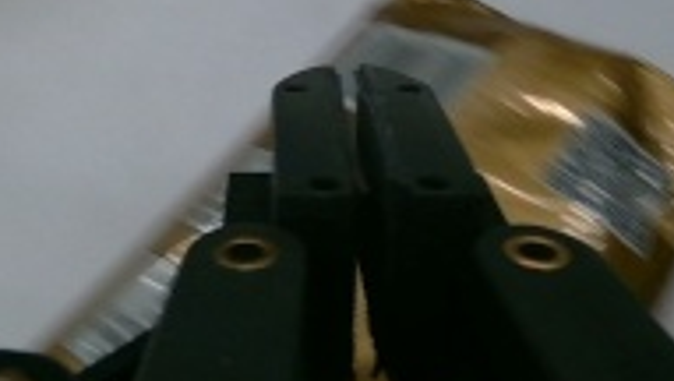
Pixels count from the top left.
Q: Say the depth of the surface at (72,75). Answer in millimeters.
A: Approximately 207 millimeters.
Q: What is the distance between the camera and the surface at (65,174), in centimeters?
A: The depth is 19.0 centimeters.
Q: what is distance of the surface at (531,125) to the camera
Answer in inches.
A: That's 6.2 inches.
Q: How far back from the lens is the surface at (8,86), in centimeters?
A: 20.5 centimeters or so.
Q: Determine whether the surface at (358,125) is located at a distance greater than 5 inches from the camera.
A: nope
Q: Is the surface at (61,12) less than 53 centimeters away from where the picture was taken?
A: yep
